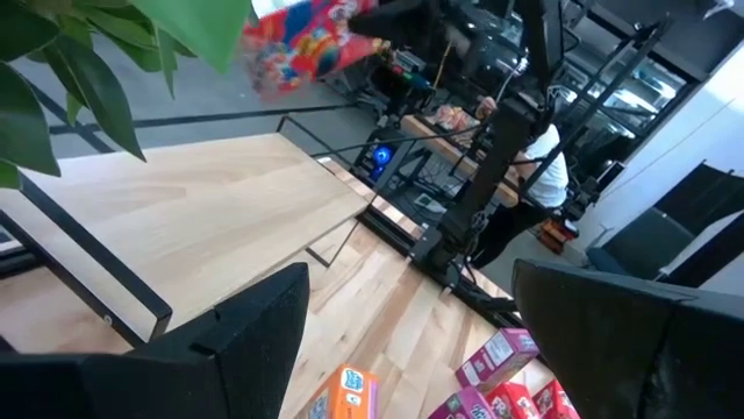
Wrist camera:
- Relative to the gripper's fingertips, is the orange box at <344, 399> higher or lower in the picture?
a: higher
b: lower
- b
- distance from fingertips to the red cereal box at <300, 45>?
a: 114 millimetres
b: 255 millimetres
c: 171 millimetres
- b
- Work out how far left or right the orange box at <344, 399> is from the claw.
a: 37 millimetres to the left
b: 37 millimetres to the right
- a
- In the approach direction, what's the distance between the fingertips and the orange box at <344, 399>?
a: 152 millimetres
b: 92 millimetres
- a
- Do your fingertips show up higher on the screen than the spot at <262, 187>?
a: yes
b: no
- b
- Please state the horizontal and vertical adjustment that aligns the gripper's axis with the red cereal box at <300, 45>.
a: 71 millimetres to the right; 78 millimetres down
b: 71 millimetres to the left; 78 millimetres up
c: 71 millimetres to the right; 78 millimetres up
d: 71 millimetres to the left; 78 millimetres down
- b
